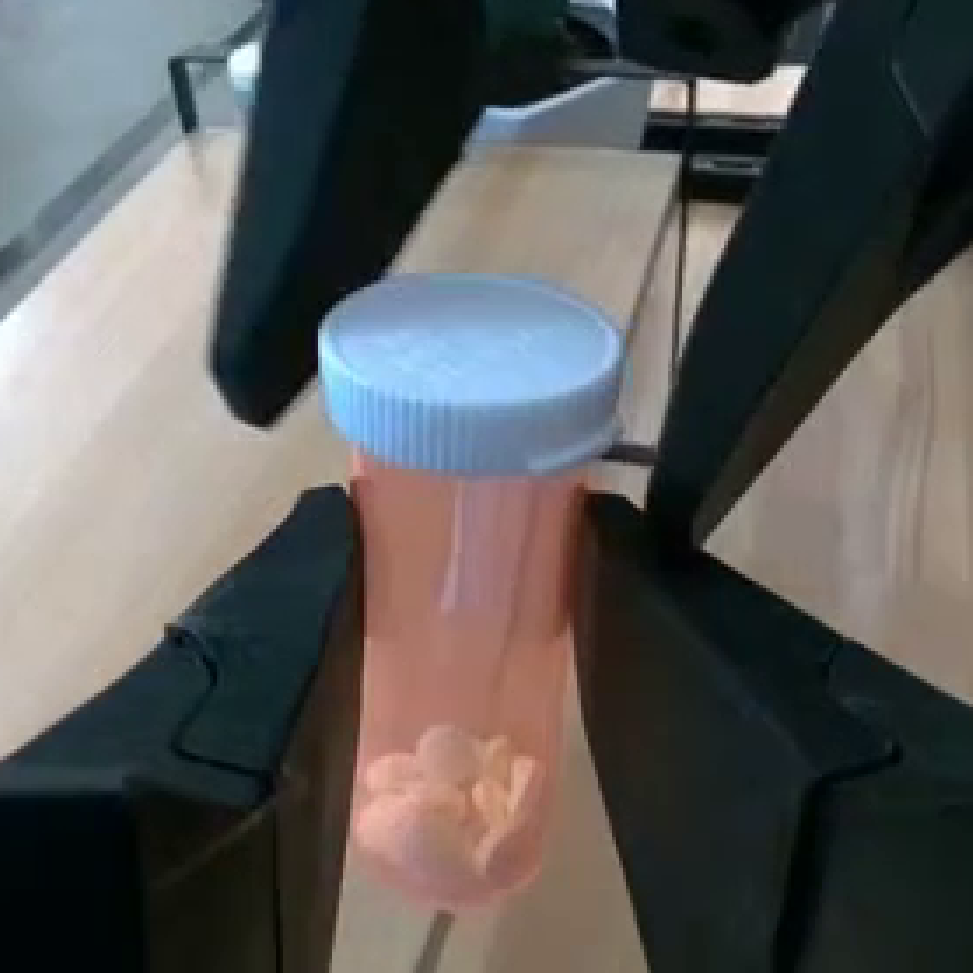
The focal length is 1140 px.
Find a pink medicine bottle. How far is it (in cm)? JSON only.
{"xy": [470, 362], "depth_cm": 9.5}
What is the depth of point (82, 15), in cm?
350.6
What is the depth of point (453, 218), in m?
0.375
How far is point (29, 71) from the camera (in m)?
3.187
